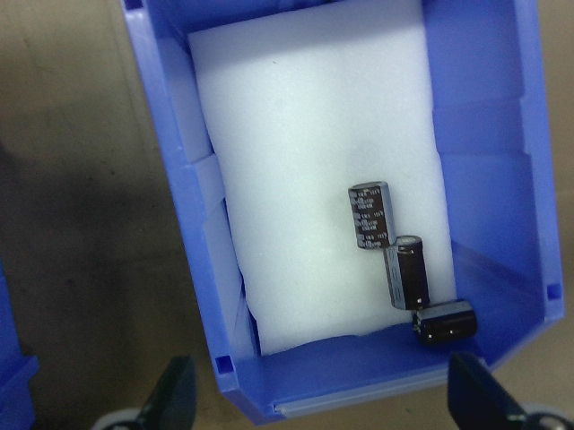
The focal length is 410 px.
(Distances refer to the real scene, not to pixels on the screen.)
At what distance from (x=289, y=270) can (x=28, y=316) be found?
224 mm

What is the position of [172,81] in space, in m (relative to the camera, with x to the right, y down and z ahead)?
(-0.061, -0.068, 0.214)

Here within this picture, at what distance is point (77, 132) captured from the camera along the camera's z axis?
0.326 meters

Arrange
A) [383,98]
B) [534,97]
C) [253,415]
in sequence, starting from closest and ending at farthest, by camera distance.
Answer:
[534,97] < [253,415] < [383,98]

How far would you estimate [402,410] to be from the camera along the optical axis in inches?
15.18

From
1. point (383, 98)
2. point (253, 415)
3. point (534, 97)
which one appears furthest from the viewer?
point (383, 98)

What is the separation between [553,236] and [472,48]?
12.1 centimetres

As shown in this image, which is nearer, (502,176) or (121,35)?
(502,176)

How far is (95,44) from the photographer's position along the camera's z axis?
1.036ft

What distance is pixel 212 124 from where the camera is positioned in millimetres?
310

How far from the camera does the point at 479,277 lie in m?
0.298

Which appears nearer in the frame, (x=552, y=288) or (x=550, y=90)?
(x=552, y=288)

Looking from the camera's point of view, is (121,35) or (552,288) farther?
(121,35)

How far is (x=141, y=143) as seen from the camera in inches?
13.02

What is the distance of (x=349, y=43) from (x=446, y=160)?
114 millimetres

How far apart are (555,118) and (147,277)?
361 mm

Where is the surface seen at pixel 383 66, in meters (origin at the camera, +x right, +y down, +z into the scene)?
(0.070, -0.111, 0.311)

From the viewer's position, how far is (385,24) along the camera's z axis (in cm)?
30.5

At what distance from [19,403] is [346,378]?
0.272 m

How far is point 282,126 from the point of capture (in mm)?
317

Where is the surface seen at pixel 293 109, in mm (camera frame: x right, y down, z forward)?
(2, -80, 316)

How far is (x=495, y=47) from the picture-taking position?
23.1cm

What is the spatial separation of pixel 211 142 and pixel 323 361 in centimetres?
18.8
